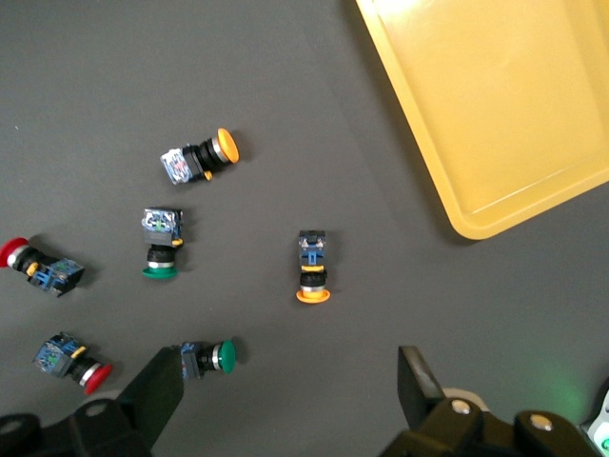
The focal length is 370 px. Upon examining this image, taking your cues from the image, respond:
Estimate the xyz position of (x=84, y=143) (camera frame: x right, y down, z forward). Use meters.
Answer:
(-0.253, -0.098, 0.413)

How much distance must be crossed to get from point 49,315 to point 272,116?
367mm

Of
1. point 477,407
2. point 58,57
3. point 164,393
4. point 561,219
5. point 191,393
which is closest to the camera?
point 477,407

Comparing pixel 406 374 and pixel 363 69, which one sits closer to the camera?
pixel 406 374

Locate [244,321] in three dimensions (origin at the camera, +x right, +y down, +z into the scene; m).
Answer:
(-0.079, 0.114, 0.458)

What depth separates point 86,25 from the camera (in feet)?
1.277

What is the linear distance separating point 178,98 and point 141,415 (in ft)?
1.200

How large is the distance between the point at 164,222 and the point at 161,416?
0.996 feet

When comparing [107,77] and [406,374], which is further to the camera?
[107,77]

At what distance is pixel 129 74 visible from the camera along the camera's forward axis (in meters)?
0.400

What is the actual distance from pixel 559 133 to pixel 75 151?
1.816 feet

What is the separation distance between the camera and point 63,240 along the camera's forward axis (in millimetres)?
435

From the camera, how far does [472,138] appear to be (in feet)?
1.367

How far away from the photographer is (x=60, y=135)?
16.20 inches

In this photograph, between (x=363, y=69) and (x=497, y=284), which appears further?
(x=497, y=284)

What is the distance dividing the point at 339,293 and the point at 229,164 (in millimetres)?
202

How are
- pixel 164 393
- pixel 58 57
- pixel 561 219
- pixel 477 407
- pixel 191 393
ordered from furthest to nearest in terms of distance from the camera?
pixel 191 393 → pixel 561 219 → pixel 58 57 → pixel 164 393 → pixel 477 407

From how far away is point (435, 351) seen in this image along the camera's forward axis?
0.471m

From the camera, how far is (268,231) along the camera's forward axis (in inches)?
17.20

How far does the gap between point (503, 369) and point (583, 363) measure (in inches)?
4.14

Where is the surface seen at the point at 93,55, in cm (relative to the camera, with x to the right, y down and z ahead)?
(-23.1, -18.9, 39.5)

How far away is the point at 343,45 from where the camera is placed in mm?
396

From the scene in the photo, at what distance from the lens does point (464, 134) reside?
1.363ft
